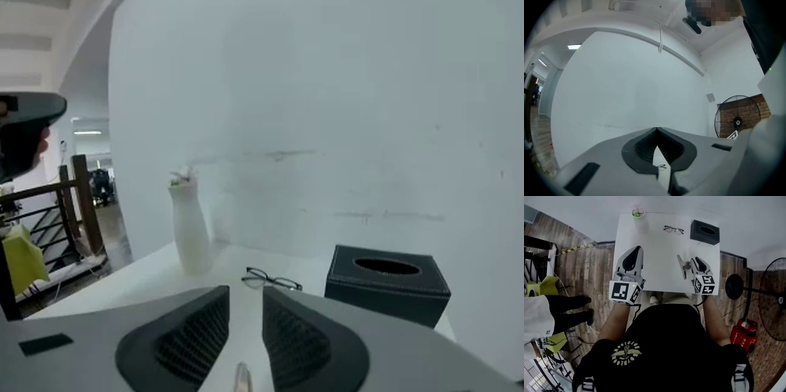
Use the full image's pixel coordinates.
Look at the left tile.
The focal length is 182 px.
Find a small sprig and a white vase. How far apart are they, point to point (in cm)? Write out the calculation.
Small sprig: at (179, 176), depth ≈ 41.4 cm
White vase: at (190, 233), depth ≈ 42.9 cm
Difference across the image ≈ 13.9 cm
Depth difference = 42.9 − 41.4 = 1.5 cm
Distance = √(difference across the image² + depth difference²) = √(13.9² + 1.5²) = 14.0 cm
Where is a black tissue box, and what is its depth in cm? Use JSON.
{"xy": [387, 283], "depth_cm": 21.6}
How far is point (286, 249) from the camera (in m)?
0.512
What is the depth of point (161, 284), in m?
0.408
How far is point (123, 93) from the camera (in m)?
0.779
